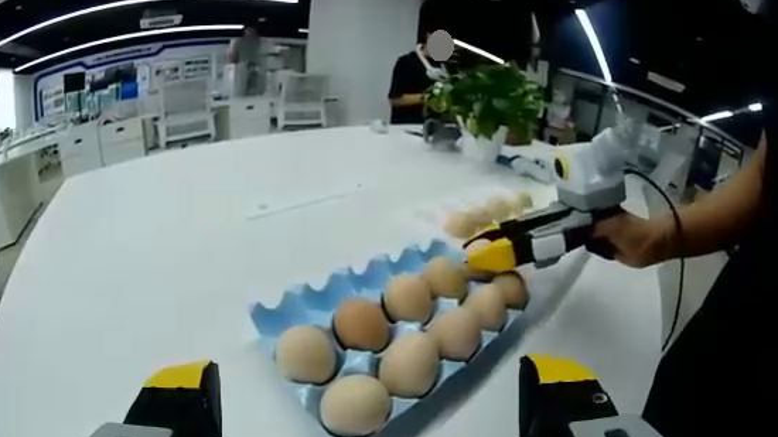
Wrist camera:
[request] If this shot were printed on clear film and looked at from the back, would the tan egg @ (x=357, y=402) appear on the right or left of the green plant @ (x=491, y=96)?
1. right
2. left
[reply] 1
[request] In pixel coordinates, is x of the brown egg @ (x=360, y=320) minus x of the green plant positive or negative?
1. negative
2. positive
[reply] 1
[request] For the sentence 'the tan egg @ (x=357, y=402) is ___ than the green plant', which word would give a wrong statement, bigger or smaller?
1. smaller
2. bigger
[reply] 2
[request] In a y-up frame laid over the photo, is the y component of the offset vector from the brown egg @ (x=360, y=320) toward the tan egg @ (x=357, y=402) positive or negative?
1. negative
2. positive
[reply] 1
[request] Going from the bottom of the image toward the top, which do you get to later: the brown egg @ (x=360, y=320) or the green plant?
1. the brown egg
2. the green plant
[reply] 2
